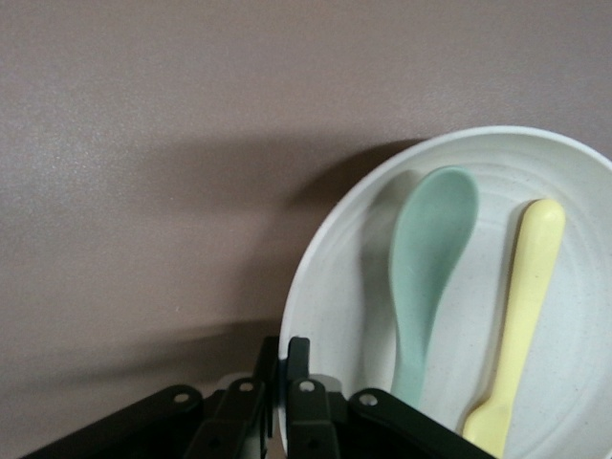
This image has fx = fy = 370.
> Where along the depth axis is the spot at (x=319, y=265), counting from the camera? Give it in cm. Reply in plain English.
It's about 15.7cm away.
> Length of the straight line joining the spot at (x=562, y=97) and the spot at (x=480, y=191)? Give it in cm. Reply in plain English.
They're about 6.8cm apart.
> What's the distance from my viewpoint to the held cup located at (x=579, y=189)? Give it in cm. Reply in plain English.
I can't find the held cup in this picture.
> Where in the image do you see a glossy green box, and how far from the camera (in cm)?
This image doesn't seem to have a glossy green box in it.
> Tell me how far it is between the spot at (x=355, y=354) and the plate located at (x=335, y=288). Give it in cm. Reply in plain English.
I'd say 3.5cm.
